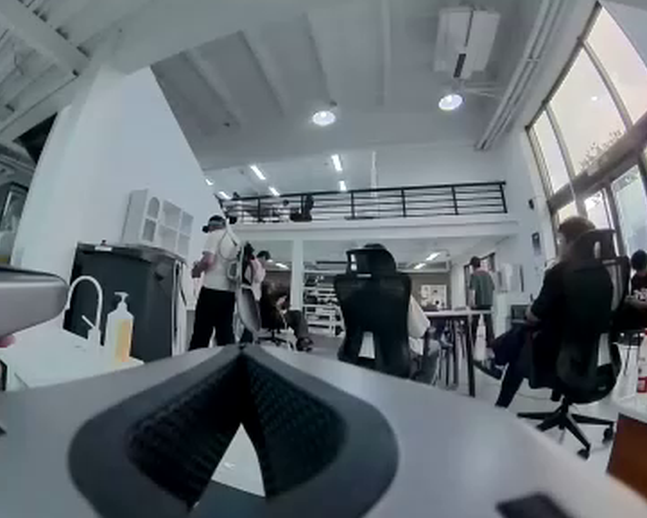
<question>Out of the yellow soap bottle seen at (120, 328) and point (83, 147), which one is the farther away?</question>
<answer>Point (83, 147) is the farther one.</answer>
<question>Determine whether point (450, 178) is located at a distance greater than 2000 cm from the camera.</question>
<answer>no</answer>
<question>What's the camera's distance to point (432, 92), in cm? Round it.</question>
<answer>Depth: 609 cm.</answer>
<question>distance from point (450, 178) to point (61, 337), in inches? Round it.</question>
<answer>Just about 312 in.</answer>
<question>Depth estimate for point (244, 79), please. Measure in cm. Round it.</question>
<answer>Close to 553 cm.</answer>
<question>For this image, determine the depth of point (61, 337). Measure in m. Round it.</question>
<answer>Depth: 1.03 m.</answer>
